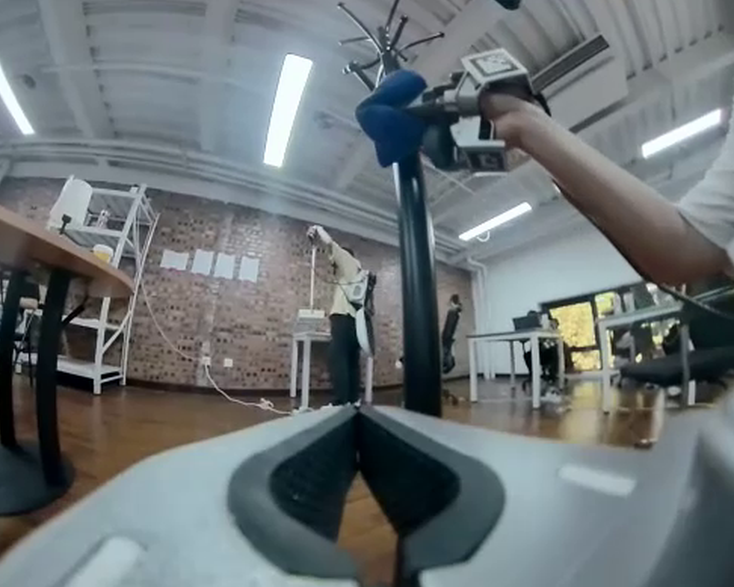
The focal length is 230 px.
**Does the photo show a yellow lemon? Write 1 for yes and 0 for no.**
0

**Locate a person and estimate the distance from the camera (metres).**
(342, 310), 1.86 meters

